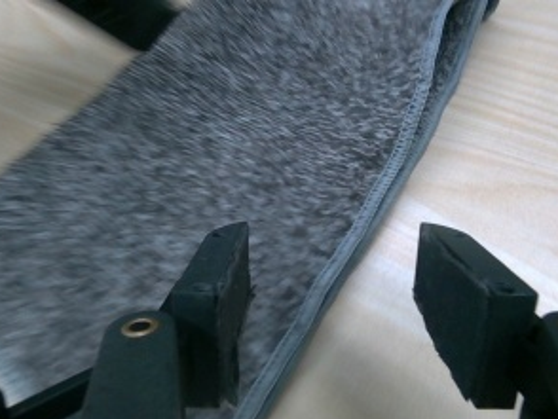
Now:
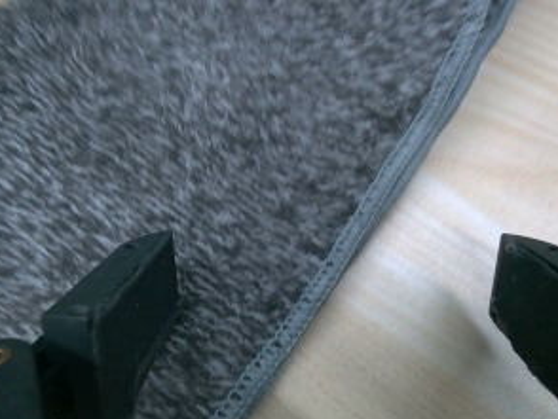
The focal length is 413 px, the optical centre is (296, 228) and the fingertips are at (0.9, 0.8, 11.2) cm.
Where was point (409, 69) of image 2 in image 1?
[382, 121]
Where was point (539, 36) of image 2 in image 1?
[489, 83]
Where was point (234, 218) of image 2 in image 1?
[258, 240]
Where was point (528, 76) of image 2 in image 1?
[483, 114]
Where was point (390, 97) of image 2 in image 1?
[370, 143]
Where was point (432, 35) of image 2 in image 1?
[396, 95]
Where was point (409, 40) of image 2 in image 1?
[380, 100]
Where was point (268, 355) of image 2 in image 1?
[291, 336]
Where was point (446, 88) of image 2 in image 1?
[411, 131]
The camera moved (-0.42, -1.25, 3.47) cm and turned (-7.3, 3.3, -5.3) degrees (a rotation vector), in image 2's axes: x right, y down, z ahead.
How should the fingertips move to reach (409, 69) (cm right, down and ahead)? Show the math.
Match in image 1: (382, 121)
Lens distortion: small
Corrected for the turn = (382, 121) rotated by (7.3, -3.3, 5.3) degrees = (373, 72)
Shift in x = 373 − 409 = -36 px
Pixels from centre = 373 − 296 = 77 px
Depth = (focal length × move right − pixels from centre × move ahead) / shift = (413 × (-0.42) − 77 × 3.47) / (-36) = (-173.46 − 267.19) / (-36) = -440.65 / (-36) = 12.2 cm
Right of the camera = (x − centre x) × depth / focal length = (409 − 296) × 12.2 / 413 = 3.3 cm
Down from the camera = (y − centre y) × depth / focal length = (69 − 228) × 12.2 / 413 = -4.7 cm
From the fingertips = (right, down, depth) − fingertips = (3.3, -4.7, 12.2) − (0.9, 0.8, 11.2) = (2.4, -5.5, 1.0) cm
If I closed now, would that point be between the fingertips? no
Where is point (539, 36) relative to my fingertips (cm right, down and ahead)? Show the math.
Match in image 1: (489, 83)
Lens distortion: small
Corrected for the turn = (489, 83) rotated by (7.3, -3.3, 5.3) degrees = (485, 44)
Shift in x = 485 − 539 = -54 px
Pixels from centre = 485 − 296 = 189 px
Depth = (focal length × move right − pixels from centre × move ahead) / shift = (413 × (-0.42) − 189 × 3.47) / (-54) = (-173.46 − 655.83) / (-54) = -829.29 / (-54) = 15.4 cm
Right of the camera = (x − centre x) × depth / focal length = (539 − 296) × 15.4 / 413 = 9.1 cm
Down from the camera = (y − centre y) × depth / focal length = (36 − 228) × 15.4 / 413 = -7.2 cm
From the fingertips = (right, down, depth) − fingertips = (9.1, -7.2, 15.4) − (0.9, 0.8, 11.2) = (8.2, -8.0, 4.2) cm
If I closed now, would that point be between the fingertips? no
